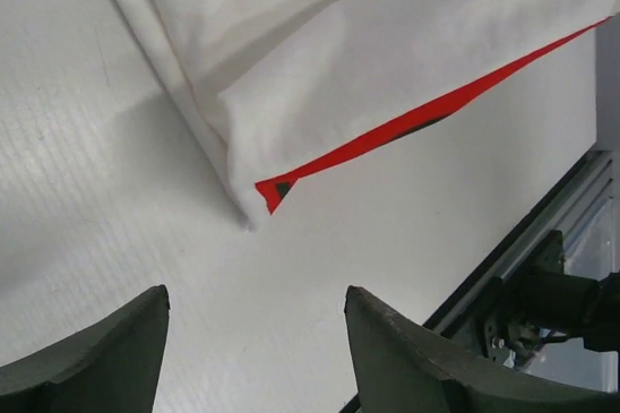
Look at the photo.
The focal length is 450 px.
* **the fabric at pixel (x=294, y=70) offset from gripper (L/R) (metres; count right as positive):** +0.015
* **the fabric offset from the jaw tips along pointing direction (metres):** 0.086
